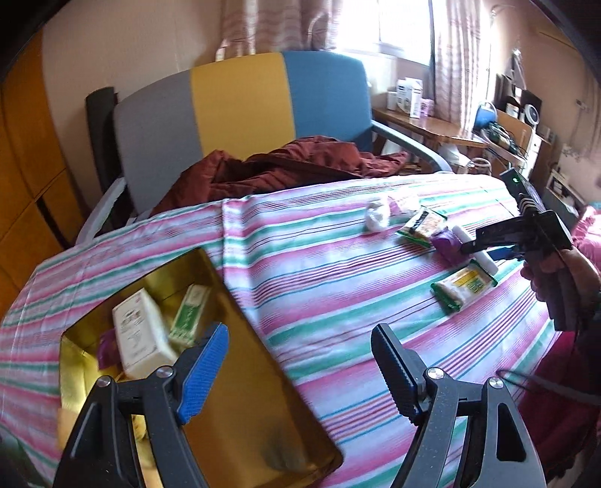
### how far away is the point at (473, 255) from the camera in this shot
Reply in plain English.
28.9 cm.

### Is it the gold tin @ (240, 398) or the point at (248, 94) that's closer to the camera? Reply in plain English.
The gold tin @ (240, 398), it seems.

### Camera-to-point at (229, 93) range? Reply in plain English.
It's roughly 68.2 cm from the lens.

